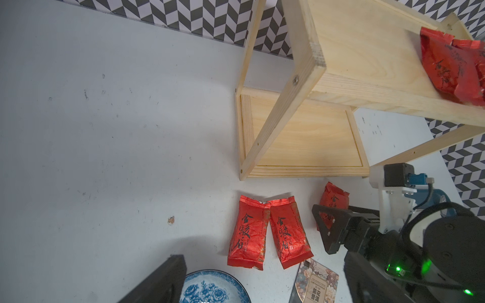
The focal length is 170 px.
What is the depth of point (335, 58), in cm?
15.0
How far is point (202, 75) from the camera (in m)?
0.36
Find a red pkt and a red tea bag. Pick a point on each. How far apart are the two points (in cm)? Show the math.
Red pkt: pixel (292, 244), depth ≈ 27.6 cm
Red tea bag: pixel (334, 197), depth ≈ 32.6 cm
Gap across the image ≈ 11.0 cm
Depth gap = 32.6 − 27.6 = 5.0 cm
Straight-line distance = √(gap across the image² + depth gap²) = √(11.0² + 5.0²) = 12.1 cm
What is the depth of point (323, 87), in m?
0.13
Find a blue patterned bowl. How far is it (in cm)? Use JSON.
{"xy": [209, 285], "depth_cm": 23.1}
